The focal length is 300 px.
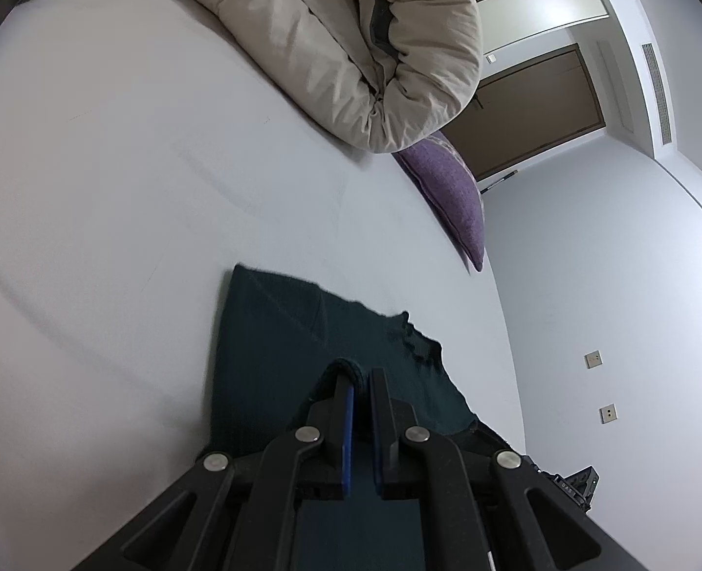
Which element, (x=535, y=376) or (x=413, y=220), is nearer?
(x=413, y=220)

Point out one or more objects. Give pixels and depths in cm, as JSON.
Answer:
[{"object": "white bed sheet", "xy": [114, 203], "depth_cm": 14.8}, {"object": "rolled beige duvet", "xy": [358, 46], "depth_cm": 36.6}]

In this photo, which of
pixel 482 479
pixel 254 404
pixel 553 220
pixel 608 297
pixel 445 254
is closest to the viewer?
pixel 482 479

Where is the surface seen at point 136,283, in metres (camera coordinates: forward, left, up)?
(0.149, 0.131, 0.002)

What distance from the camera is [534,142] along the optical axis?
2174 millimetres

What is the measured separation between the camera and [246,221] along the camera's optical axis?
0.792 feet

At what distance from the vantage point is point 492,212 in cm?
240.9

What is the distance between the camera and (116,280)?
13.8 cm

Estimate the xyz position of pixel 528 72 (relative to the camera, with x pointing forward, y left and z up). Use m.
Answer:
(1.693, -1.454, 1.801)

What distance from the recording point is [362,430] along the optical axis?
112 mm

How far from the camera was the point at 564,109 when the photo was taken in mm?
1828

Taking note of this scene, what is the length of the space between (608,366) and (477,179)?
2.131m

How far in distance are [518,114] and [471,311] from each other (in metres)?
2.375

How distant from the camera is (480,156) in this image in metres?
2.443

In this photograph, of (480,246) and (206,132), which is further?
(480,246)

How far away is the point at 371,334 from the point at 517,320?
1726 mm

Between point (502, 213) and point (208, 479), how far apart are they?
2.703 metres

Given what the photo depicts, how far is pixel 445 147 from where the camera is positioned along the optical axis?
780 millimetres
